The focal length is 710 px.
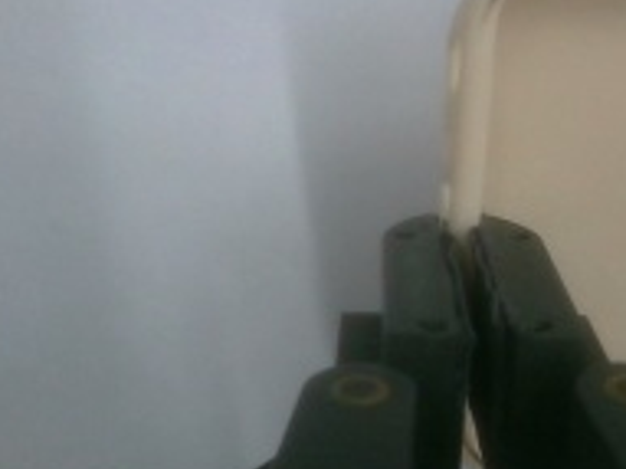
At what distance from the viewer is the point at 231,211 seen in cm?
13.9

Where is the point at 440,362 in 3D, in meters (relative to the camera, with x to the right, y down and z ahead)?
(0.014, 0.014, 0.077)

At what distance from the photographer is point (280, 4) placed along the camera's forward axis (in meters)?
0.143

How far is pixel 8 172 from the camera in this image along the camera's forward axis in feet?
0.442

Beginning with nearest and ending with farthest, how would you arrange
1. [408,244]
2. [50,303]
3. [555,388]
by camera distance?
[555,388] → [408,244] → [50,303]

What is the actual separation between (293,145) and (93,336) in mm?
51

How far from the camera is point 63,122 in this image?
0.136m

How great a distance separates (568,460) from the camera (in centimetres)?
7.4

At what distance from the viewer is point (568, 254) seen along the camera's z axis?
0.403 ft

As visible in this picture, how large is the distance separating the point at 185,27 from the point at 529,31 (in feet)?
0.220

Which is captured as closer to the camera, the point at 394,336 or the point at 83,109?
the point at 394,336

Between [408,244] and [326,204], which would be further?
[326,204]

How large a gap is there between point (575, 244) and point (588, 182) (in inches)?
0.45

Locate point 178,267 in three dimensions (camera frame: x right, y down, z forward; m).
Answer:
(-0.025, 0.006, 0.137)

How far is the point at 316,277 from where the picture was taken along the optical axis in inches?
5.53

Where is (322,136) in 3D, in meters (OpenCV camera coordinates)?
(0.002, -0.020, 0.143)

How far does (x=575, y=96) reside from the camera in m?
0.113

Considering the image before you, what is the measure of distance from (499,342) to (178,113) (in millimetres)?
84

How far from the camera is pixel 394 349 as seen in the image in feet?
0.255

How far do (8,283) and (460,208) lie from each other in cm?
8.3

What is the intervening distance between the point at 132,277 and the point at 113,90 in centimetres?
3.5

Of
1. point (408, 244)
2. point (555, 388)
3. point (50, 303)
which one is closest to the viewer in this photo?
point (555, 388)

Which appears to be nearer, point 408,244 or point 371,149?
point 408,244
